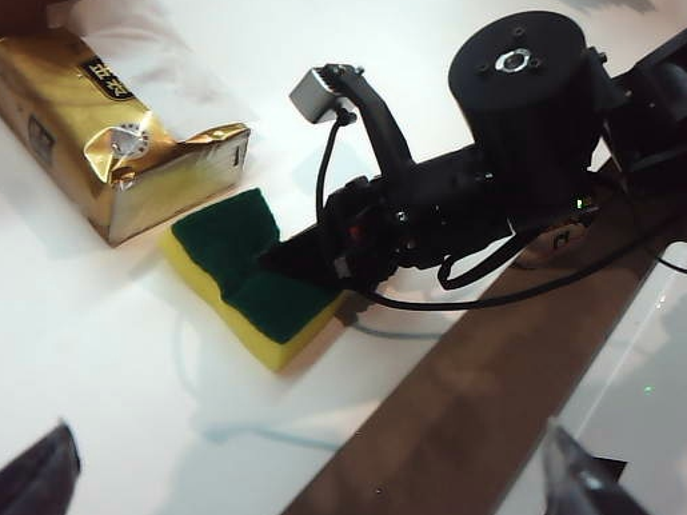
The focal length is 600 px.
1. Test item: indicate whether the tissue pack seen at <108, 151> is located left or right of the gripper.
left
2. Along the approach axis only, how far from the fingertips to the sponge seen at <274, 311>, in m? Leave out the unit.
0.209
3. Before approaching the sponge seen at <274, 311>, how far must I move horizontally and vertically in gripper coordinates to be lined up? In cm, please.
4.7 left and 14.2 down
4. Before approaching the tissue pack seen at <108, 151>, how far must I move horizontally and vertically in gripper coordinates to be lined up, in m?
0.139 left and 0.060 down
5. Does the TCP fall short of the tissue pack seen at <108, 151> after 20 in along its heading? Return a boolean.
false
